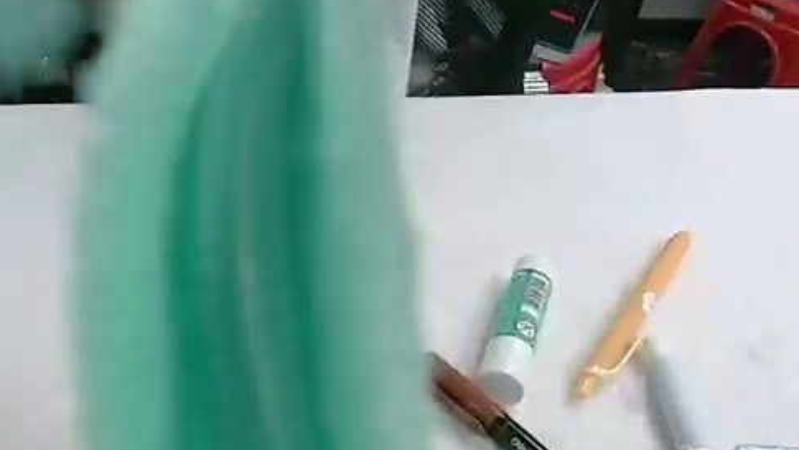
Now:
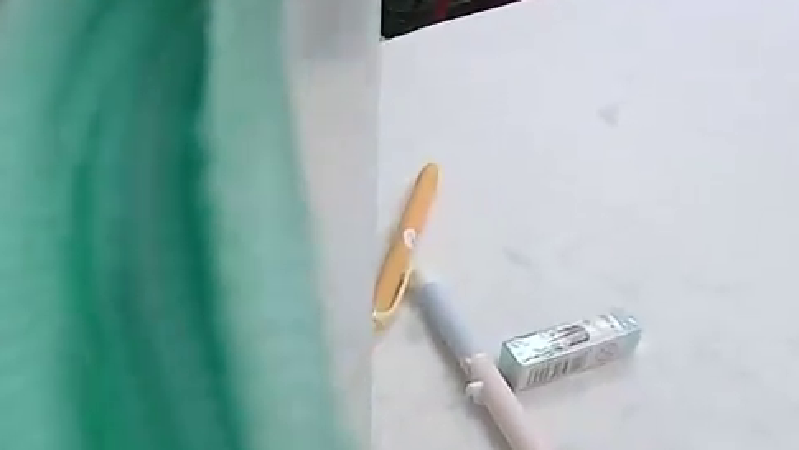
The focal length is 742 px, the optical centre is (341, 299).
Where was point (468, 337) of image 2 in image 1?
[695, 426]
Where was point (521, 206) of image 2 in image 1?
[777, 305]
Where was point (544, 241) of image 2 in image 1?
[797, 350]
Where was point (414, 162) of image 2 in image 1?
[665, 223]
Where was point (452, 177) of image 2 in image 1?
[704, 250]
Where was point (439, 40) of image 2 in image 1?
[716, 105]
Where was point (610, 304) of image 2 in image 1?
out of view
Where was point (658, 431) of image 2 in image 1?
out of view
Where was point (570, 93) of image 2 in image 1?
out of view
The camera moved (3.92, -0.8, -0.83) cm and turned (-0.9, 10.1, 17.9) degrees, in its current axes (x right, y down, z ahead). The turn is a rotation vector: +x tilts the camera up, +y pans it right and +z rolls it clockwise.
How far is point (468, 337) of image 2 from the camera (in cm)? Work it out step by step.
In image 1: (695, 426)
Lens distortion: small
With the camera's turn undone = (695, 426) rotated by (0.9, -10.1, -17.9) degrees = (565, 319)
Disparity in x = 565 - 468 = 97 px
Pixels from centre = 565 - 341 = 224 px
Depth = (focal length · move right - pixels from centre · move ahead) / disparity = (742 · 3.92 - 224 · (-0.83)) / 97 = (2908.64 - (-185.92)) / 97 = 3094.56 / 97 = 31.9 cm
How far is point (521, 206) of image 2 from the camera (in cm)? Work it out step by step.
In image 1: (777, 305)
Lens distortion: small
With the camera's turn undone = (777, 305) rotated by (0.9, -10.1, -17.9) degrees = (599, 189)
Disparity in x = 599 - 521 = 78 px
Pixels from centre = 599 - 341 = 258 px
Depth = (focal length · move right - pixels from centre · move ahead) / disparity = (742 · 3.92 - 258 · (-0.83)) / 78 = (2908.64 - (-214.14)) / 78 = 3122.78 / 78 = 40.0 cm
